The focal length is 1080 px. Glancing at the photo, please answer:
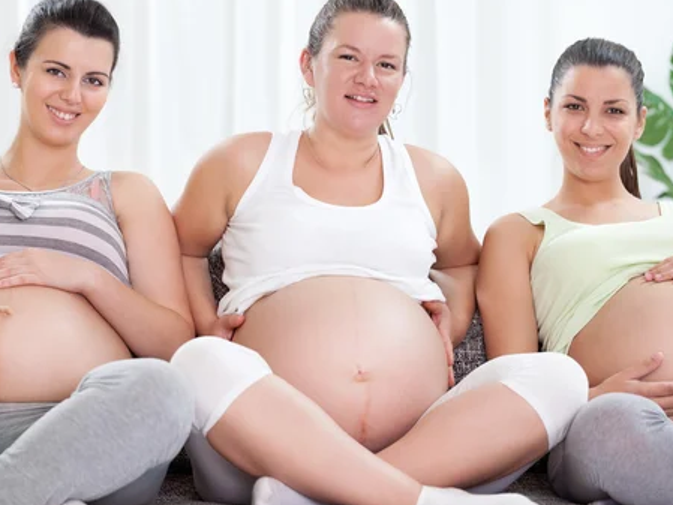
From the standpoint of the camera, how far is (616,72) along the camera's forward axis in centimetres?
213

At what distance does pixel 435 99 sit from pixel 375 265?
1822mm

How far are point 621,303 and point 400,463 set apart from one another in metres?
0.62

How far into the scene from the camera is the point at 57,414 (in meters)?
1.33

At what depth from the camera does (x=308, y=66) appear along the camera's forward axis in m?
2.06

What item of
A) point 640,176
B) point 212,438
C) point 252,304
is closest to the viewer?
point 212,438

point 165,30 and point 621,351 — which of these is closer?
point 621,351

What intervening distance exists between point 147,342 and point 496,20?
2303mm

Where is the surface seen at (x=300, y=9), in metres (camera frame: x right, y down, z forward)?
(-0.12, -0.78, 3.49)

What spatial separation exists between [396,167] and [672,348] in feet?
1.93

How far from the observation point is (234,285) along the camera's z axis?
1.91 meters

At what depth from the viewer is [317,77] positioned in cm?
201

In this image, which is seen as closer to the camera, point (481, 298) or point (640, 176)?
point (481, 298)

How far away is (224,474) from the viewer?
1540 millimetres

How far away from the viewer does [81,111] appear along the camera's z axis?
1.91 m

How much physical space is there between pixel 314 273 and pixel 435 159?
1.26ft

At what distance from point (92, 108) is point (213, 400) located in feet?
2.28

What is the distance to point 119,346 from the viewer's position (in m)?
1.75

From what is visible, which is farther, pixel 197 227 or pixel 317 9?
pixel 317 9

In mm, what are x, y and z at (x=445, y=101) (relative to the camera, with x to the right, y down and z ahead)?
(369, -511, 3655)

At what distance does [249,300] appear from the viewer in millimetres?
1849

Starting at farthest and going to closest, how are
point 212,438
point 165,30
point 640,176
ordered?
point 640,176
point 165,30
point 212,438

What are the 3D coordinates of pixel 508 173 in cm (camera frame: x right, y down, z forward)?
(59, -27, 369)
